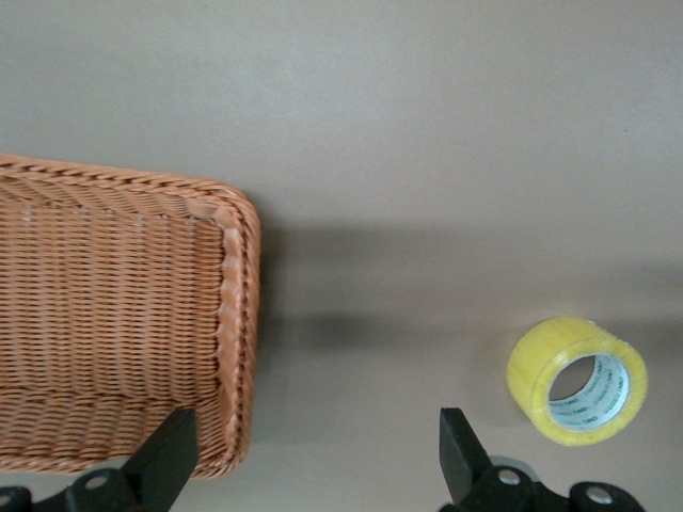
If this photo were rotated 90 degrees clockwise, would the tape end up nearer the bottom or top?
bottom
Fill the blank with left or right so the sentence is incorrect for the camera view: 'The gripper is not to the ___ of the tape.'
left
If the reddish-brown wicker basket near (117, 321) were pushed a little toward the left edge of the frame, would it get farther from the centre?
yes
